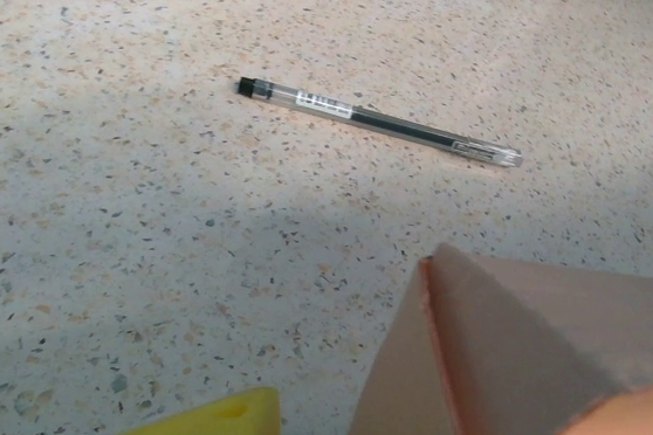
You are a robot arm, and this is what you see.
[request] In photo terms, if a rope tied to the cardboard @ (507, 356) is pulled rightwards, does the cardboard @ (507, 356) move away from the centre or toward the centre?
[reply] Away from the centre.
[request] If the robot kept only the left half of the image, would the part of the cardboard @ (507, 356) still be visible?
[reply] No.
